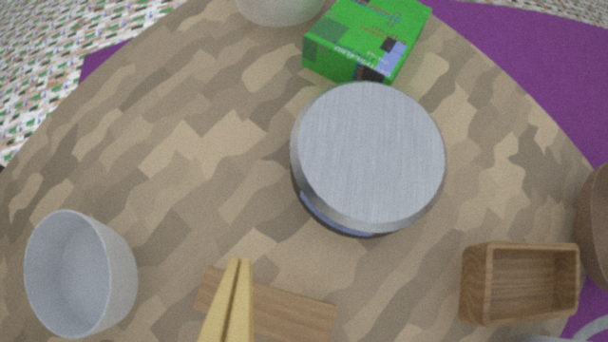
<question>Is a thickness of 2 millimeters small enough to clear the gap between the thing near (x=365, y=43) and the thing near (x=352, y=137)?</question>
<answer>yep</answer>
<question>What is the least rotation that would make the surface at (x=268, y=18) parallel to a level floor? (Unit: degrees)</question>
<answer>82</answer>
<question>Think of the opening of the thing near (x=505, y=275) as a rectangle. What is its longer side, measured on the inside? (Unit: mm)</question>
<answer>79</answer>
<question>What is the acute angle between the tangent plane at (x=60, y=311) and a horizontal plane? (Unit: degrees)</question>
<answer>84</answer>
